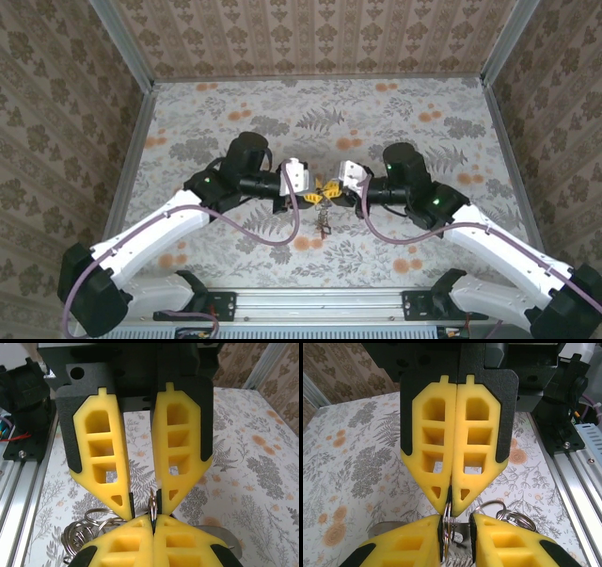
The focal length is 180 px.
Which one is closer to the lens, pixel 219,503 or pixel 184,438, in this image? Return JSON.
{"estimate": "pixel 184,438"}

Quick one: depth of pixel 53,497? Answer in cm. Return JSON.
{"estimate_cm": 32.8}

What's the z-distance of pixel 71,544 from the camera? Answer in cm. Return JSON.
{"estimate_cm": 26.5}

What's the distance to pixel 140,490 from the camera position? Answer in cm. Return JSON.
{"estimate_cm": 36.5}

